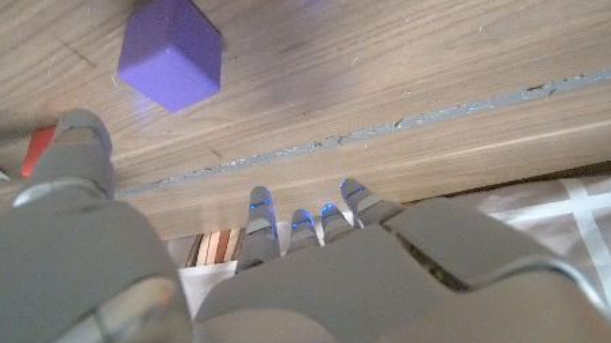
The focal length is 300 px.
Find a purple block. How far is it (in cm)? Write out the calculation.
Position in the image: (172, 43)
Endpoints: (136, 88), (208, 22)
Size in pixels = √((208 - 136)² + (88 - 22)²) = 98 px
True size ≈ 5.4 cm
Depth = focal length × true size / size in pixels = 300 × 5.4 / 98 = 16.5 cm
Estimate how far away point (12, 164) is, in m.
0.339
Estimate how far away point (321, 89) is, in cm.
24.6
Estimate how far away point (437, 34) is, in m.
0.201
